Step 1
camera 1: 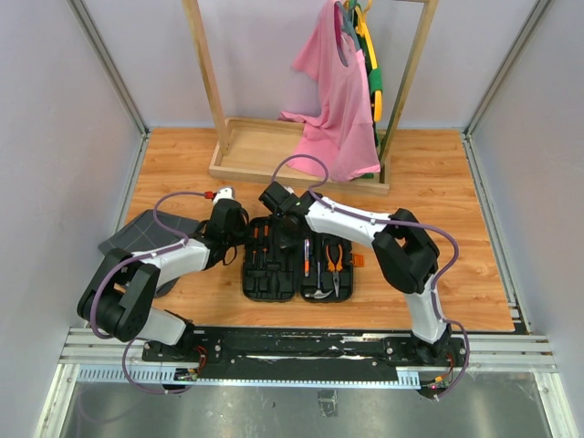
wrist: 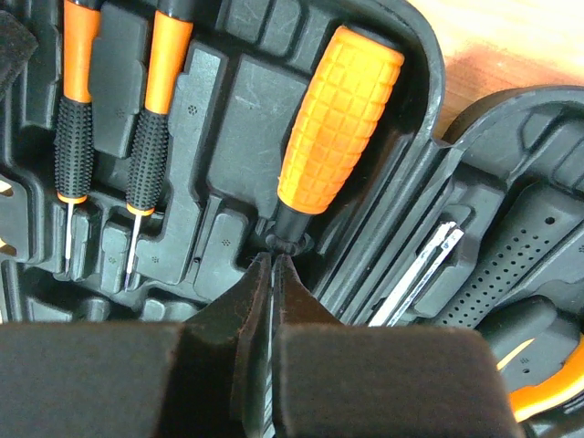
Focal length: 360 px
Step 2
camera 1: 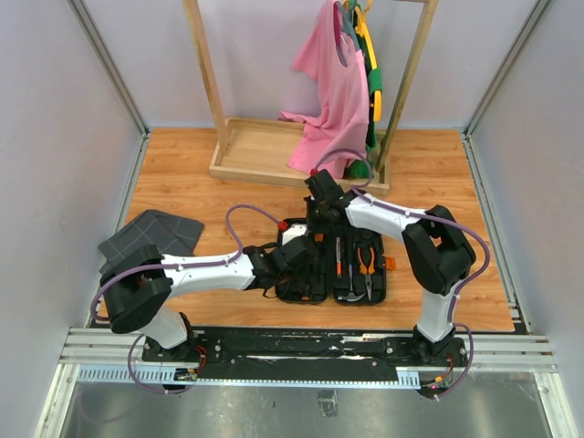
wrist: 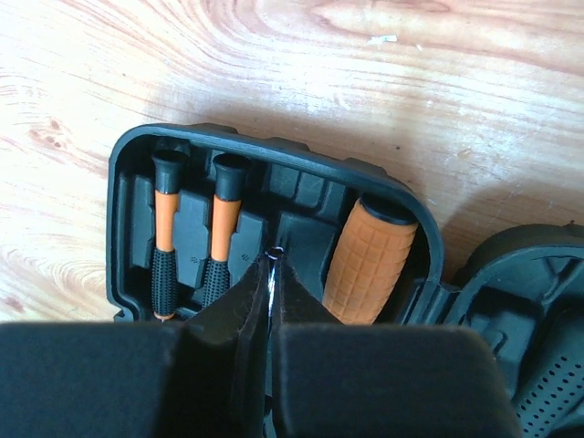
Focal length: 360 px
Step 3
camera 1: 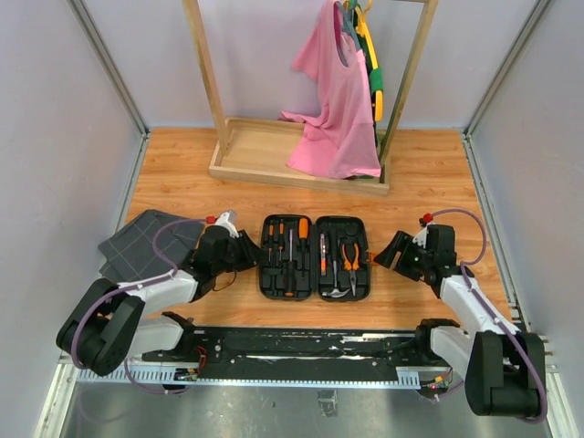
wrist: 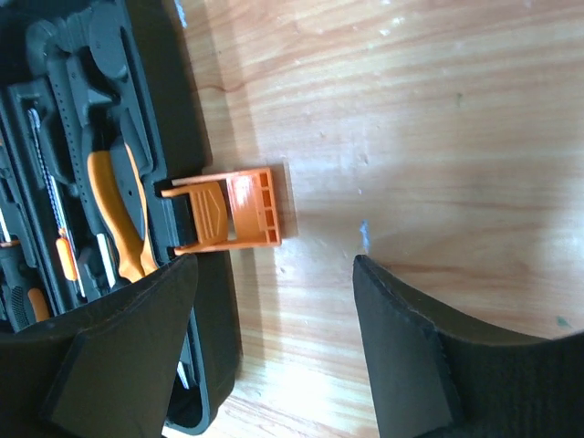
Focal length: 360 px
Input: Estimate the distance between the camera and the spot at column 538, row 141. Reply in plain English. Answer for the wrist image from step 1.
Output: The picture puts the spot at column 538, row 141 at a depth of 130 mm.
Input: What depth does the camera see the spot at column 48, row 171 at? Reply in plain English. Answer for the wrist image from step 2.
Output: The depth of the spot at column 48, row 171 is 210 mm.
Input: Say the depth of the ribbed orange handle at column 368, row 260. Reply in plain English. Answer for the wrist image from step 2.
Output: The picture puts the ribbed orange handle at column 368, row 260 at a depth of 128 mm.
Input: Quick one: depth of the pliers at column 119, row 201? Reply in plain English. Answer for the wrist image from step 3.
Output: The pliers at column 119, row 201 lie at roughly 191 mm from the camera.
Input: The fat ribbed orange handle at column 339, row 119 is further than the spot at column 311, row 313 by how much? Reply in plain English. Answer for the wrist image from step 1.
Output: The fat ribbed orange handle at column 339, row 119 is more remote from the camera than the spot at column 311, row 313 by 20 mm.
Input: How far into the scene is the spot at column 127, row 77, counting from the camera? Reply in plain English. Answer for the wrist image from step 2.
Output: The camera depth at the spot at column 127, row 77 is 166 mm.
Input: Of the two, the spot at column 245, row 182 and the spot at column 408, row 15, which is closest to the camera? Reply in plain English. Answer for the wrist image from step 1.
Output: Of the spot at column 245, row 182 and the spot at column 408, row 15, the shallower in depth is the spot at column 408, row 15.
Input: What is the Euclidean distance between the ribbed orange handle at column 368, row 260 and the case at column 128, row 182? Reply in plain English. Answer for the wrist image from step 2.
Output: A string stretched from the ribbed orange handle at column 368, row 260 to the case at column 128, row 182 would measure 108 mm.
